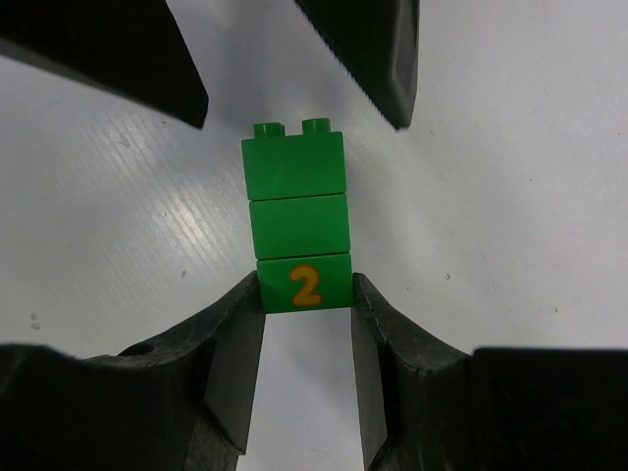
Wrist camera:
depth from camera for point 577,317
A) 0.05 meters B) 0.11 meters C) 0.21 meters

C) 0.21 meters

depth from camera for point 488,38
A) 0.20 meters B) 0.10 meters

A) 0.20 meters

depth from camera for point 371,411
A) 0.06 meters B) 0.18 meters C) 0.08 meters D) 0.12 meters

C) 0.08 meters

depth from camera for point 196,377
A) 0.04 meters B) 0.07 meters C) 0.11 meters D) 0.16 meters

B) 0.07 meters

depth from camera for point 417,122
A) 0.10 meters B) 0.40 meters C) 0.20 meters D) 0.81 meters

C) 0.20 meters

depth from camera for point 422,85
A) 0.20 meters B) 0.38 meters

A) 0.20 meters

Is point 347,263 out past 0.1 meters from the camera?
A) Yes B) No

A) Yes

